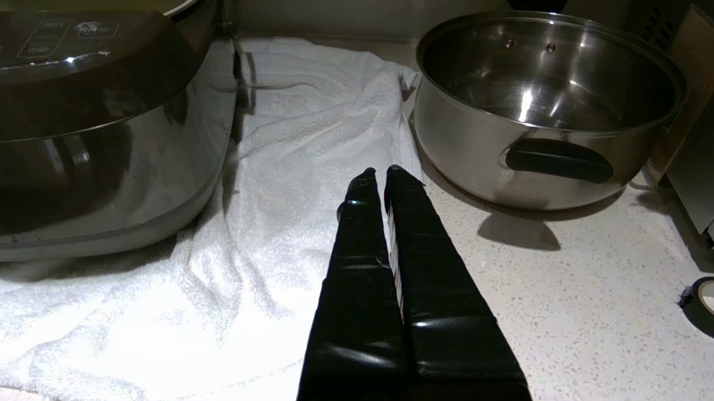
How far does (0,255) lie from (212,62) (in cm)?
20.4

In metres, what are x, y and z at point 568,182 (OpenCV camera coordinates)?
(0.159, -0.014, 0.318)

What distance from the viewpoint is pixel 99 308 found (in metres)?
0.302

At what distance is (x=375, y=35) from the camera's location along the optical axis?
2.029ft

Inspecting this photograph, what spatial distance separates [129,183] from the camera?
0.277 meters

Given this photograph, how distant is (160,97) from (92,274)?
161 millimetres

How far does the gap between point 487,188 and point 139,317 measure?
0.929 ft

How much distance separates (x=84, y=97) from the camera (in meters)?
0.232

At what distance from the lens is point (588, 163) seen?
257 millimetres

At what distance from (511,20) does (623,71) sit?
12.1 cm

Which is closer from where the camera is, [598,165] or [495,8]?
[598,165]

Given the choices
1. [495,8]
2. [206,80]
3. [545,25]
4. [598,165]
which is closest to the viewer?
[598,165]

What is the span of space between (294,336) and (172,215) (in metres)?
0.127

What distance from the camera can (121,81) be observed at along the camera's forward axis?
24.0 centimetres

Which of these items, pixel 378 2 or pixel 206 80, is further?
pixel 378 2

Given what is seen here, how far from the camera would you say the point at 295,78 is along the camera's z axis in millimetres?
512

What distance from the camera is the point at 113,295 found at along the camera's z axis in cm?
31.2

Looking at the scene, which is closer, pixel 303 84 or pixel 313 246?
pixel 313 246

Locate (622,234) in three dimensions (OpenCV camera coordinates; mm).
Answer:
(217, 28, 346)

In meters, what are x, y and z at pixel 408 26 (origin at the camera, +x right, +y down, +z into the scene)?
(0.073, -0.249, 0.605)

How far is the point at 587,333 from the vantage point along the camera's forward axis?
28.8 centimetres

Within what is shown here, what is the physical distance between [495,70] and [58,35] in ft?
1.291

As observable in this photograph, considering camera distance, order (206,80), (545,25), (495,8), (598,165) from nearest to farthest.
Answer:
(598,165)
(206,80)
(545,25)
(495,8)
